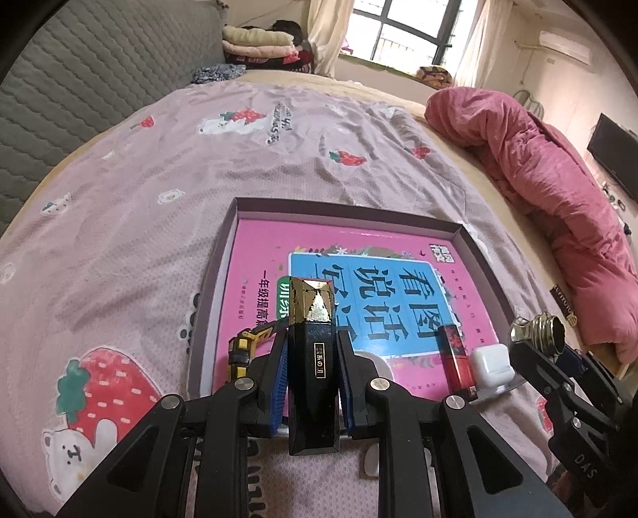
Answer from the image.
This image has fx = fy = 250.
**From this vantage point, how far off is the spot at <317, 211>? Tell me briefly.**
It's about 0.271 m away.

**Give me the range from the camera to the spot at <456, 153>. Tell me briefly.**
It's roughly 0.682 m from the lens.

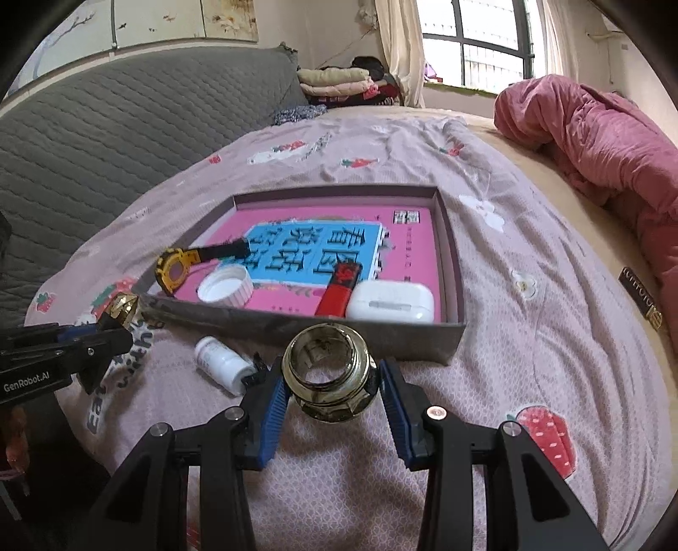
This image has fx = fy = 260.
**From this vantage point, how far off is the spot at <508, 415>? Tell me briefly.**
It's about 0.117 m away.

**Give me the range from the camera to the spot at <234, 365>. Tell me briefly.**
It's roughly 0.162 m from the lens.

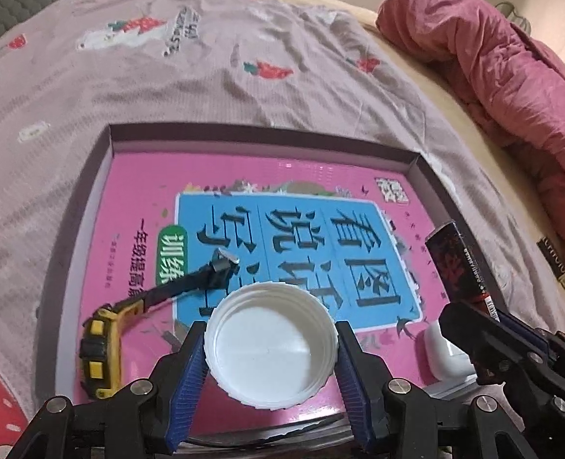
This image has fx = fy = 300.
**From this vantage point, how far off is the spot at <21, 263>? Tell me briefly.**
It's about 0.140 m away.

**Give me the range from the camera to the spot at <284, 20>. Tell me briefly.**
It's roughly 0.528 m from the lens.

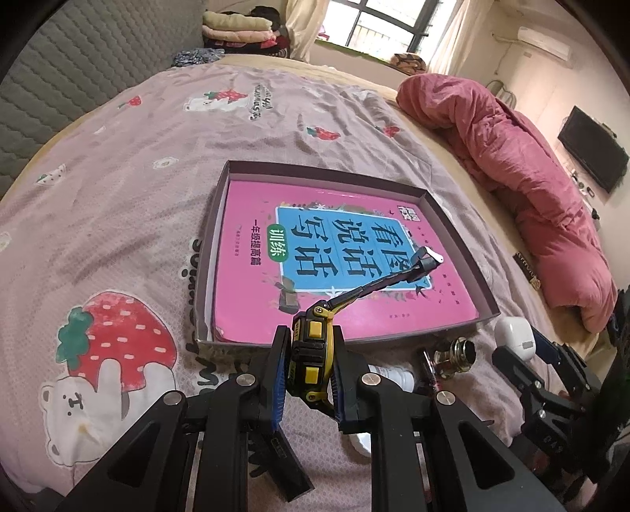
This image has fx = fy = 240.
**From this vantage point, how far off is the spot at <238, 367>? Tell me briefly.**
It's about 0.166 m away.

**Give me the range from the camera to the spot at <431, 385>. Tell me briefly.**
It's roughly 0.182 m from the lens.

